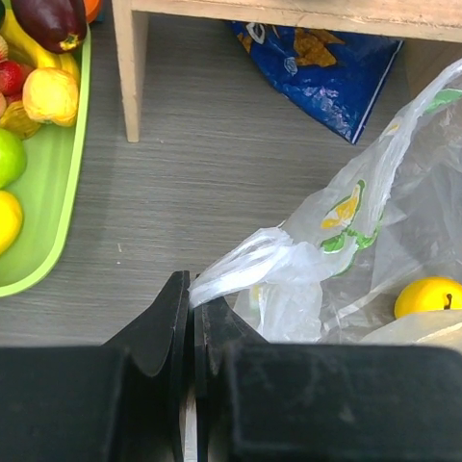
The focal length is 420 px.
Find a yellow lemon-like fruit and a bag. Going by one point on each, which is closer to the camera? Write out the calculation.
Yellow lemon-like fruit: pixel (433, 294), depth: about 42.5 cm
Bag: pixel (325, 67), depth: about 54.1 cm
Comparison: 42.5 < 54.1
Closer: yellow lemon-like fruit
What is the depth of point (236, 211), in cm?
49.6
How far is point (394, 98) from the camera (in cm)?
57.5
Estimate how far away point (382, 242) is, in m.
0.48
